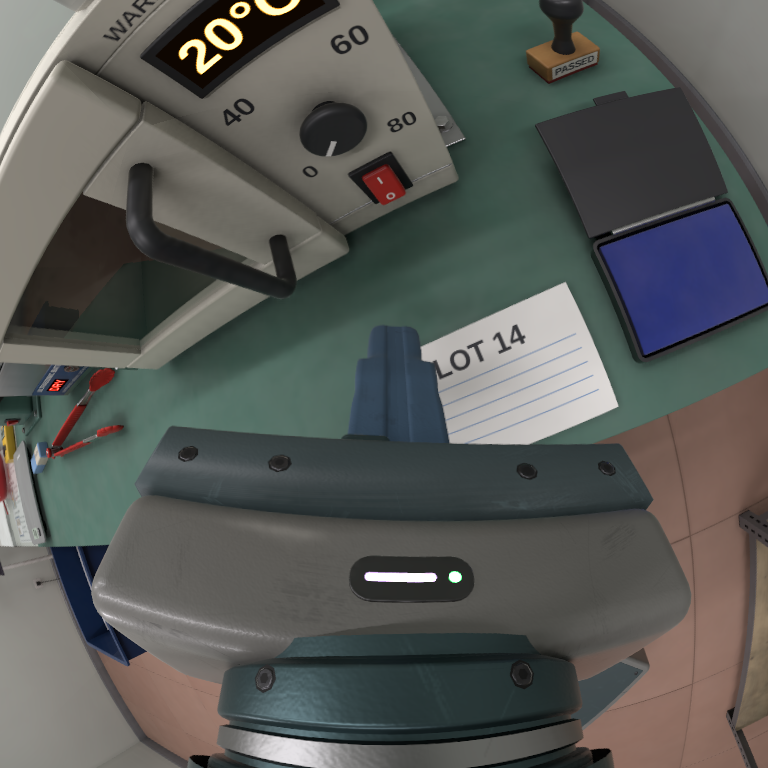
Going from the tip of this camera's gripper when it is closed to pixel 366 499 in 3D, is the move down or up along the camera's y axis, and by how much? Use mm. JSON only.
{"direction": "down", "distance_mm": 37}

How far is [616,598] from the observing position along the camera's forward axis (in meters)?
0.046

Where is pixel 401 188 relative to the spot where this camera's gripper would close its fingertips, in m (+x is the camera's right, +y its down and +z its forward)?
(0.006, -0.091, 0.024)

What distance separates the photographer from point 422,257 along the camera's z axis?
8.83 inches

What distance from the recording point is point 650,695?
680mm

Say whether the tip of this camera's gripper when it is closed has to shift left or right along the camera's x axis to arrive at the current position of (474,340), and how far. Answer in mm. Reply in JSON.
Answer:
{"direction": "right", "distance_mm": 48}

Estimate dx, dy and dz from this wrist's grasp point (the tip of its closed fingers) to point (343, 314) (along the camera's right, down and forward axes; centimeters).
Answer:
(-3.1, -3.0, 8.1)

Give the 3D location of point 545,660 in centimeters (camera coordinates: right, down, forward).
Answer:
(2.2, 3.7, 3.7)

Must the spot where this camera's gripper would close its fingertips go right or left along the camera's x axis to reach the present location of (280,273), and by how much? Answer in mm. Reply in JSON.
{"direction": "left", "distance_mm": 57}

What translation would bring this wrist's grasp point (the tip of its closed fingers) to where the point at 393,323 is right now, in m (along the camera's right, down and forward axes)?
(0.002, -0.021, 0.068)

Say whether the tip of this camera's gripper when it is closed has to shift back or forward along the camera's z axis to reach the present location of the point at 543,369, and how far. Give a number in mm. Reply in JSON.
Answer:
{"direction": "forward", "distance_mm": 32}

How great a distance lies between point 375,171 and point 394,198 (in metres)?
0.023

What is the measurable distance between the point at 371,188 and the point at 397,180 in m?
0.015

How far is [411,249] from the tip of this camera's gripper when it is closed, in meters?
0.095

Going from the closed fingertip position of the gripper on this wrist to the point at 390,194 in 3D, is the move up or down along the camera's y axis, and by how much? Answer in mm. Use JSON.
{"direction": "up", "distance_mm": 88}

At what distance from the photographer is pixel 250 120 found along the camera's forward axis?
0.118 m

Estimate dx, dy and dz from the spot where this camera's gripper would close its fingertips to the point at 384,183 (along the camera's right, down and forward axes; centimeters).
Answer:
(-0.4, -9.1, 1.7)

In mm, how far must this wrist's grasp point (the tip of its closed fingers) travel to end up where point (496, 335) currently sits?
74

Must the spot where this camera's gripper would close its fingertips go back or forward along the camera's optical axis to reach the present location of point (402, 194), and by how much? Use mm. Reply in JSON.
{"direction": "forward", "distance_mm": 28}

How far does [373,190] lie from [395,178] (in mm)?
14
